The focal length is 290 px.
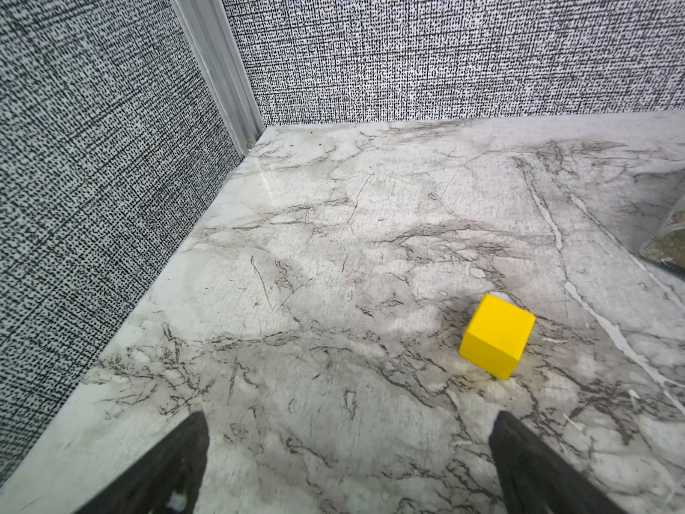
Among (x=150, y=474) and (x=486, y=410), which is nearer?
(x=150, y=474)

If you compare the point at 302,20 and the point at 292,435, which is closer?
the point at 292,435

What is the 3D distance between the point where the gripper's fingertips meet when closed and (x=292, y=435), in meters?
0.093

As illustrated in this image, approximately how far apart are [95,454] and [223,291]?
122 millimetres

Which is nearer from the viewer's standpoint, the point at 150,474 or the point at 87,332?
the point at 150,474

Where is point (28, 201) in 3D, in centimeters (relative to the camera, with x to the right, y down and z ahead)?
(-26.3, -4.4, 24.3)

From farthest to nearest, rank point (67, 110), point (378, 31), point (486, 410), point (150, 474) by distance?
point (378, 31) → point (67, 110) → point (486, 410) → point (150, 474)

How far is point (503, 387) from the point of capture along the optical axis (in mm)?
168

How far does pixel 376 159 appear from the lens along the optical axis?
342 millimetres

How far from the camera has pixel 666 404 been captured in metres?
0.151

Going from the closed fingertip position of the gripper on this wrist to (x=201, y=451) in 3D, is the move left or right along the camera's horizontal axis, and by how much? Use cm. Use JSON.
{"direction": "left", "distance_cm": 4.6}

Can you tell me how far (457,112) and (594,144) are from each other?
15.3 cm

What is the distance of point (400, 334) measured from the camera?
7.78 inches

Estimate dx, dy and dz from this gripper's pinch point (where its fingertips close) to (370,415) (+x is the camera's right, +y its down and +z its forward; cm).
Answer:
(1.6, 3.6, 7.5)

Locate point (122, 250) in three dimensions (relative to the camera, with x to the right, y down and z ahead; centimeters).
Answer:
(-23.8, -0.6, 31.3)

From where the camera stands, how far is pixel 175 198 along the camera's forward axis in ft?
1.231

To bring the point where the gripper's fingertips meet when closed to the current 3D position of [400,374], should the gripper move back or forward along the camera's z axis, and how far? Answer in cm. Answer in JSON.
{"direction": "forward", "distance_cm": 8.7}

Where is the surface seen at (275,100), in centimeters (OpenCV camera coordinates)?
(-9.9, -21.5, 42.7)

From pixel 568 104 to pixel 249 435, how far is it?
458mm

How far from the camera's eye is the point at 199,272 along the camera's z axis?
0.867 ft

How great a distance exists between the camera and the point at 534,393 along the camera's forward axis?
163 millimetres

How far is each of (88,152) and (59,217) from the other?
66 mm

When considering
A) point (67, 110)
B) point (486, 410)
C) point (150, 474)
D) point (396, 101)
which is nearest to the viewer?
point (150, 474)

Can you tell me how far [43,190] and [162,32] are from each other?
0.750 feet

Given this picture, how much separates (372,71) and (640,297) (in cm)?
35.1

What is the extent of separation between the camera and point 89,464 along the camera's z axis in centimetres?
17.6

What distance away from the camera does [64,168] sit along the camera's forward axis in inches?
10.47
